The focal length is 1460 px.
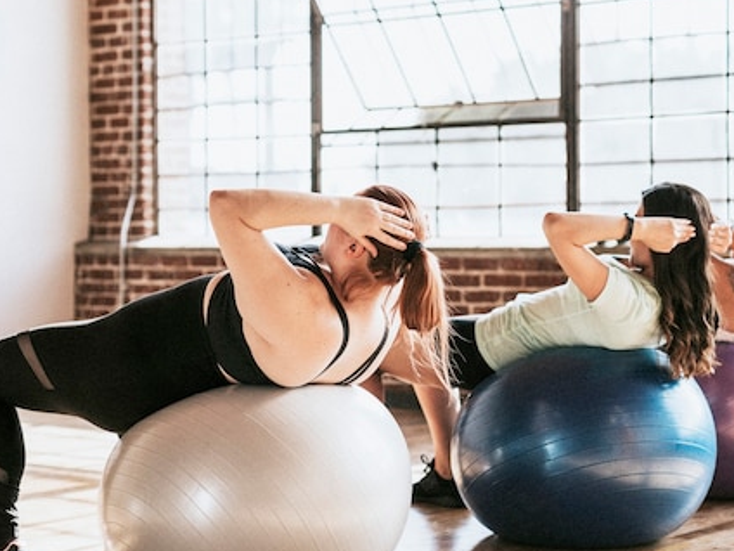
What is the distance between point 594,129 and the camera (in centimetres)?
679

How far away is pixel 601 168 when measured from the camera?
22.2ft

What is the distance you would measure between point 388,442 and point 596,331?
0.82m

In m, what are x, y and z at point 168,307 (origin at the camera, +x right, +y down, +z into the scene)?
(-0.42, 0.07, 3.08)

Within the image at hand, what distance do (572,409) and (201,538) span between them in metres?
1.08

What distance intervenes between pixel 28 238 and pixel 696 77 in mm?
3792

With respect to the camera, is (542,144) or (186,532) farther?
(542,144)

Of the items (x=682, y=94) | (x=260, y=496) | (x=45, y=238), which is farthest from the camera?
(x=45, y=238)

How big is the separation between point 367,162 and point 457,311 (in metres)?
1.02

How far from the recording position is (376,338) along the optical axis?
10.2ft

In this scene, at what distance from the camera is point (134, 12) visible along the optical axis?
8.23 m

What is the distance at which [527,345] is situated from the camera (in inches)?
153

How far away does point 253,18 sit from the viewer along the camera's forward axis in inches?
316

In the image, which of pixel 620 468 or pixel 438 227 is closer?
pixel 620 468

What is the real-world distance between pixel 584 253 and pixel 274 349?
1.01m

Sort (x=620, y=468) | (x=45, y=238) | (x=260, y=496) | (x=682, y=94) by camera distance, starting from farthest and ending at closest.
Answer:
(x=45, y=238), (x=682, y=94), (x=620, y=468), (x=260, y=496)

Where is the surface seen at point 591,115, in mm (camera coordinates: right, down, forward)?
(1038, -741, 6796)

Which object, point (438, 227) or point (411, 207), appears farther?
point (438, 227)

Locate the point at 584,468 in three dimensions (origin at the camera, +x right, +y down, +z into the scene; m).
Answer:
(0.52, 0.46, 3.52)

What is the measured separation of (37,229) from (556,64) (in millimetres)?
3129

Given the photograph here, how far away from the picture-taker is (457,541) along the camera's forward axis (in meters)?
3.80

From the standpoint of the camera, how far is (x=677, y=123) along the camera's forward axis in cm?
659

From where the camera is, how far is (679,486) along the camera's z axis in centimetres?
363
